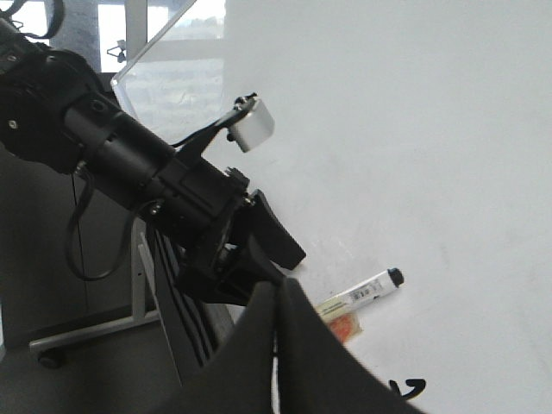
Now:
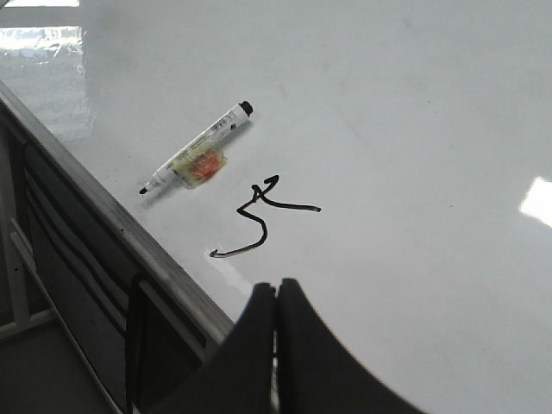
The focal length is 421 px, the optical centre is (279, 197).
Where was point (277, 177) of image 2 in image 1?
[423, 382]
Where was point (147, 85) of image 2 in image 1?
[283, 191]
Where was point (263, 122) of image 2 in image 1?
[414, 292]
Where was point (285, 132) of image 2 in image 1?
[443, 320]
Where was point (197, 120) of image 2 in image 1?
[332, 257]
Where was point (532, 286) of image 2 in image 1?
out of view
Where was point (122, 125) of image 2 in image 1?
hidden
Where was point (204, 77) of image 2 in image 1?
[348, 201]
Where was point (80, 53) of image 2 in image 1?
hidden
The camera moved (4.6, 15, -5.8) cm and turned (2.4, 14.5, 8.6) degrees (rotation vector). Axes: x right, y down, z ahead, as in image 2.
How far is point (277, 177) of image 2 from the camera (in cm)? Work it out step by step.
Match in image 1: (423, 382)
Lens distortion: small
Corrected for the turn = (423, 382) rotated by (-2.4, -14.5, -8.6) degrees = (339, 377)
Parallax in y = 377 - 177 = 200 px
Pixels from centre = 377 - 197 = 180 px
Depth = (focal length · move down - pixels from centre · move ahead) / parallax = (421 · 15 - 180 · (-5.8)) / 200 = (6315 - (-1044)) / 200 = 7359 / 200 = 36.8 cm
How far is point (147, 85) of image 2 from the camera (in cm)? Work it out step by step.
Match in image 1: (283, 191)
Lens distortion: small
Corrected for the turn = (283, 191) rotated by (-2.4, -14.5, -8.6) degrees = (175, 216)
Parallax in y = 216 - 85 = 131 px
Pixels from centre = 216 - 197 = 19 px
Depth = (focal length · move down - pixels from centre · move ahead) / parallax = (421 · 15 - 19 · (-5.8)) / 131 = (6315 - (-110.2)) / 131 = 6425.2 / 131 = 49.0 cm
